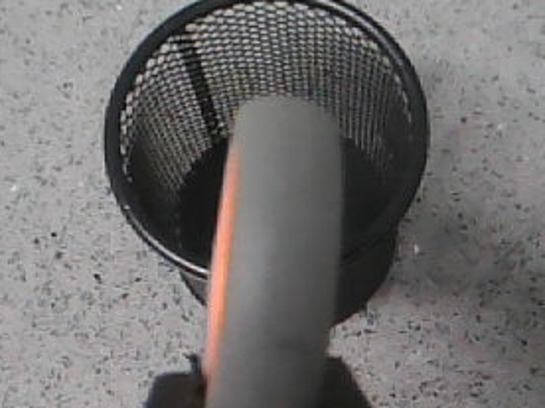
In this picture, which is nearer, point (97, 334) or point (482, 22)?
point (97, 334)

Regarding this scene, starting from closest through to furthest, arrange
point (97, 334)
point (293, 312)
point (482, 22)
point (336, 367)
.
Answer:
point (293, 312)
point (336, 367)
point (97, 334)
point (482, 22)

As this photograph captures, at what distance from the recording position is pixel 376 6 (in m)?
0.38

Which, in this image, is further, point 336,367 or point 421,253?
point 421,253

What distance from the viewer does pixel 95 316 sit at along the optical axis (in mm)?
347

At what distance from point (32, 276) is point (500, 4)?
20.6cm

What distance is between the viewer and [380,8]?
0.38 metres

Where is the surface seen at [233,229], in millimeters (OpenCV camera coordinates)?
(-3, 2, 87)

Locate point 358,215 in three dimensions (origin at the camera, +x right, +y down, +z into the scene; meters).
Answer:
(0.030, 0.004, 0.339)

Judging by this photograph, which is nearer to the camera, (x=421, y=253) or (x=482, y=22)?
(x=421, y=253)

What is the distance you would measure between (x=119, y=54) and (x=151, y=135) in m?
0.09

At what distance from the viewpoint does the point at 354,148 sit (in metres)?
0.34

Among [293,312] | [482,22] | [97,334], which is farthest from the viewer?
[482,22]

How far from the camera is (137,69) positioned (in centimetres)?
27.3

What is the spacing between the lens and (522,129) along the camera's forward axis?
0.36 metres

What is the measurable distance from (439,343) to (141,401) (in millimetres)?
105

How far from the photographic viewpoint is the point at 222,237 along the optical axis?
94 mm

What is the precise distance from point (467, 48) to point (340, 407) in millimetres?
289

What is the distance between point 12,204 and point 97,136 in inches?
1.60

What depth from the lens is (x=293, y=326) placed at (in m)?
0.09

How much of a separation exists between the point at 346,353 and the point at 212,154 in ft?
0.28

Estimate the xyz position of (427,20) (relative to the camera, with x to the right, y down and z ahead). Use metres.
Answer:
(0.060, -0.071, 0.375)

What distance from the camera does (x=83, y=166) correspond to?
1.199ft
